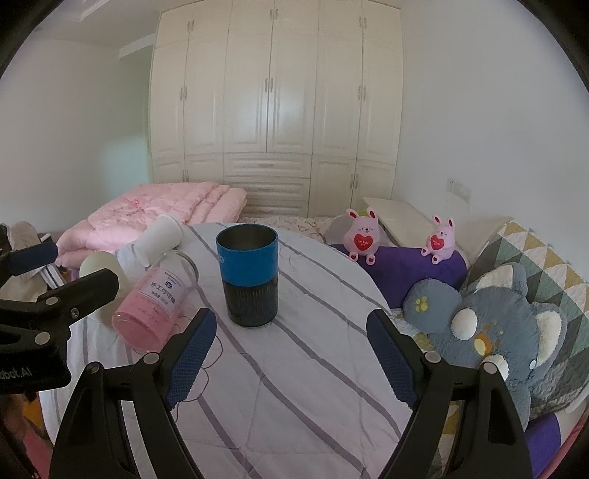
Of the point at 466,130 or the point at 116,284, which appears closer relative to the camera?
the point at 116,284

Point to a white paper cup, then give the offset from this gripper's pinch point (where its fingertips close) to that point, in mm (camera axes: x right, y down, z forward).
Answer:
(160, 240), offset (-231, -59, 225)

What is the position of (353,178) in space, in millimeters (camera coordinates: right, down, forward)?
(566, -666, 1912)

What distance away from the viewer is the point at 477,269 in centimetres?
60.6

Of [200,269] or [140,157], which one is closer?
[200,269]

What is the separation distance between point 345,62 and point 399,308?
6.302ft

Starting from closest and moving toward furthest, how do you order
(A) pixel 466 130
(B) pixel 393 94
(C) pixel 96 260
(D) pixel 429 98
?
(C) pixel 96 260 → (A) pixel 466 130 → (D) pixel 429 98 → (B) pixel 393 94

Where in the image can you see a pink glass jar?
(154, 305)

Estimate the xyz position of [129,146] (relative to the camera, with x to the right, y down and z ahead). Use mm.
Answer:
(-2042, -1343, 2099)

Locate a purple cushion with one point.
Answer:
[405, 268]

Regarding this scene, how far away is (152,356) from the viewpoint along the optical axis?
0.224 feet

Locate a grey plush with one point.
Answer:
(494, 324)

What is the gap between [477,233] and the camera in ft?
2.799

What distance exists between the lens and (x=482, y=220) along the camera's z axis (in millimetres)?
811

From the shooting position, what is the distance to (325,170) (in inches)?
74.29

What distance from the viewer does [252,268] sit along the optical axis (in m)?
0.217

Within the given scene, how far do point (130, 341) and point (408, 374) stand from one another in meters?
0.263

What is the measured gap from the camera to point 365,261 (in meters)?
0.660

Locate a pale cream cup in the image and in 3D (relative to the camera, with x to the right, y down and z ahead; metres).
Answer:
[96,265], at (-0.267, 0.018, 0.226)

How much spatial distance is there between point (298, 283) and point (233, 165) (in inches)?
71.88

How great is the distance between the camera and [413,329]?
2.089 feet

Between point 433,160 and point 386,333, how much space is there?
161.1cm
